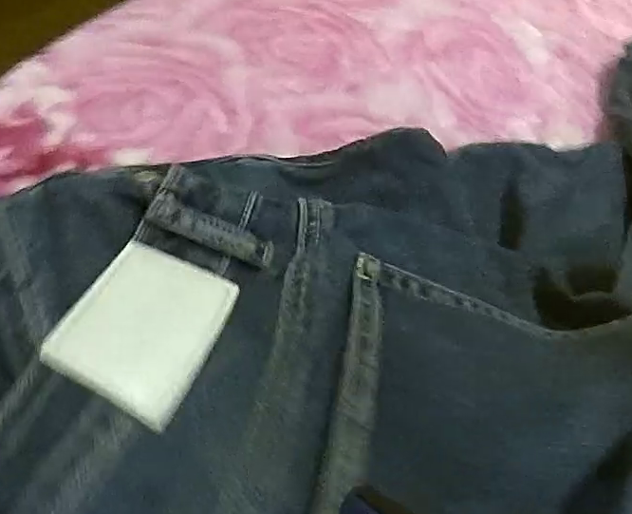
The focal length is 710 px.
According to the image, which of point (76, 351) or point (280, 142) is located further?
point (280, 142)

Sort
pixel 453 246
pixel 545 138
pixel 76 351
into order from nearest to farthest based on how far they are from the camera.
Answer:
pixel 76 351 < pixel 453 246 < pixel 545 138

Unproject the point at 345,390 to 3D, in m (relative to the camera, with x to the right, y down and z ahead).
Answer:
(0.012, 0.051, 0.271)

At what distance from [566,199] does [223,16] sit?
22.4 cm

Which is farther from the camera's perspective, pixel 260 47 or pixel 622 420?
pixel 260 47

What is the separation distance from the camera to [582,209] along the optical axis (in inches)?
15.13

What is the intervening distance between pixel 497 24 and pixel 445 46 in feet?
0.244

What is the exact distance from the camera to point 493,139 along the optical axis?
421 millimetres

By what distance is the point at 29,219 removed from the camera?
0.282m

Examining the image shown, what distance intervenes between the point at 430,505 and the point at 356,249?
113 mm

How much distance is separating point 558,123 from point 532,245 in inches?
5.56

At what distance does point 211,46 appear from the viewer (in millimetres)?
389

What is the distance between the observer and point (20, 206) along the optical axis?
11.18 inches

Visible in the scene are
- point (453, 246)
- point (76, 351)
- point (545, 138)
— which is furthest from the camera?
point (545, 138)

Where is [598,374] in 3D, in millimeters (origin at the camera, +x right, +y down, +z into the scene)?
(126, 47, 293)

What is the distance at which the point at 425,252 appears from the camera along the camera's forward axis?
0.320 m

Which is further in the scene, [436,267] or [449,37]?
[449,37]

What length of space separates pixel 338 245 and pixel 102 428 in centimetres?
12.7

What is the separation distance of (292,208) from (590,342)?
0.480 ft

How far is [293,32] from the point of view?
1.371 feet

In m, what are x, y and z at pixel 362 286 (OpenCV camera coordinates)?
(0.019, 0.012, 0.299)

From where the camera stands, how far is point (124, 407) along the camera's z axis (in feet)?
0.821

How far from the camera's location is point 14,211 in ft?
0.926
